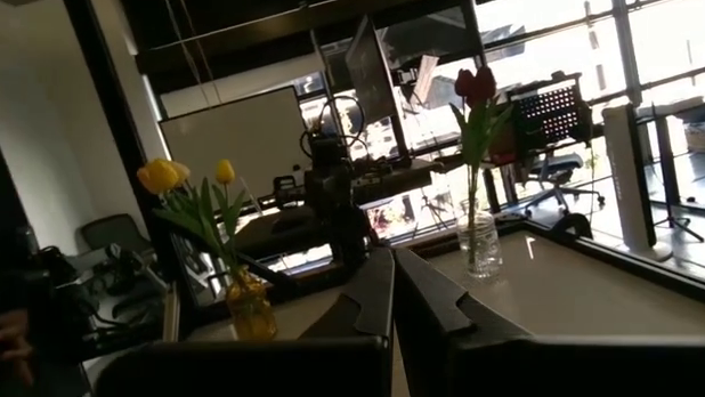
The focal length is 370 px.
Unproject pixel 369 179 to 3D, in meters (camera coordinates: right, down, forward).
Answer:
(0.055, -0.062, 1.216)

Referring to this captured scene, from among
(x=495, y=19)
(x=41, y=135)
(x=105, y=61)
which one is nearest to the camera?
(x=105, y=61)

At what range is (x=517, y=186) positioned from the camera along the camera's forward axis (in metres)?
3.360

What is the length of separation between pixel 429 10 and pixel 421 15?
0.318ft

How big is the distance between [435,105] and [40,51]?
3.681m

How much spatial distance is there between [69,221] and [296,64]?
251.8 centimetres

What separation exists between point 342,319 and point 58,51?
4505 mm

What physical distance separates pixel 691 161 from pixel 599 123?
1.952m

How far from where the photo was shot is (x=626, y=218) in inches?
89.02

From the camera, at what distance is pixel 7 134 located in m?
2.894

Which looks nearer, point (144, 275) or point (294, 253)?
point (144, 275)

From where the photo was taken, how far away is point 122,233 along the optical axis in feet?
11.639

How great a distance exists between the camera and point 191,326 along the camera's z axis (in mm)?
762

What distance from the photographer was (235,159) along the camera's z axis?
10.970 ft

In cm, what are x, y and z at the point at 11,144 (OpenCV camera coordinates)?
(-262.6, -41.8, 290.6)

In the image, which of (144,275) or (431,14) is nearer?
(144,275)

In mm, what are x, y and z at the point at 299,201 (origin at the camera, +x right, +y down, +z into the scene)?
(-89, 5, 632)

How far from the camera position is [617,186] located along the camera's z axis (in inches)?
88.66

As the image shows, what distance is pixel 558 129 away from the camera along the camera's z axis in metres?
2.282

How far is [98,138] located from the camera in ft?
11.639

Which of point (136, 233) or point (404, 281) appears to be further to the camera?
point (136, 233)

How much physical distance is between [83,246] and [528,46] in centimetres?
469.2

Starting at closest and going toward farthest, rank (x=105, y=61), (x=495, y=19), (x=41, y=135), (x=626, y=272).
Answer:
(x=626, y=272) < (x=105, y=61) < (x=41, y=135) < (x=495, y=19)
